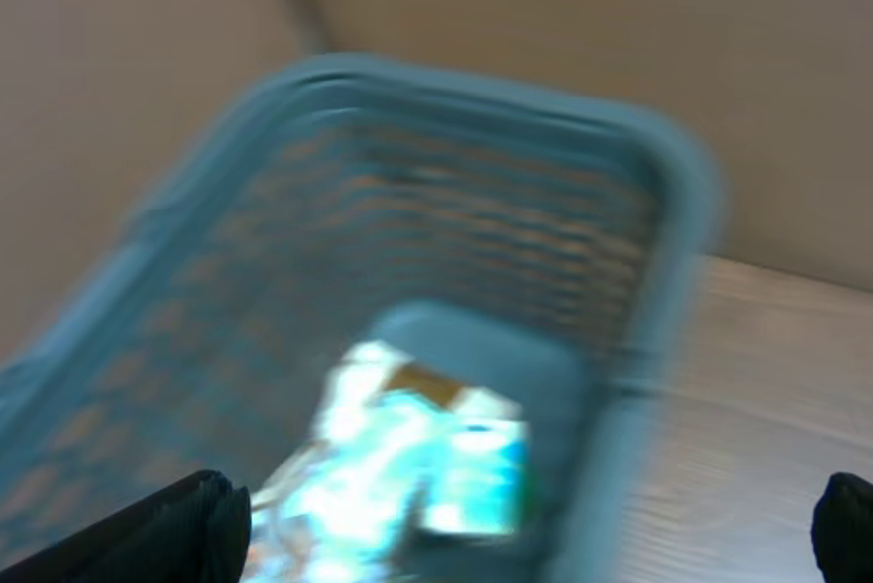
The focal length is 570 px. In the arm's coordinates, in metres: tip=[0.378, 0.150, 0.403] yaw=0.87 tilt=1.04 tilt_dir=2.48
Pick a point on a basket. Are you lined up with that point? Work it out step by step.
Basket: pixel (463, 215)
Where the gripper would land if lowered vertically: below the picture
Gap right in the picture ≈ -0.051 m
Gap up in the picture ≈ 0.279 m
Picture right, in the arm's axes = (cos(yaw), sin(yaw)) = (cos(0.87), sin(0.87)) = (0.645, 0.764)
Picture up, in the arm's axes = (-sin(yaw), cos(yaw)) = (-0.764, 0.645)
Move = gap right × picture right + gap up × picture up = -0.051 × (0.645, 0.764) + 0.279 × (-0.764, 0.645) = (-0.246, 0.141) m
Goal = tip + move = (0.378, 0.150) + (-0.246, 0.141) = (0.132, 0.291) m
Distance to move = √((-0.246)² + 0.141²) = 0.284 m
Lined up (within 0.02 m)? 0.284 ≥ 0.02, so no
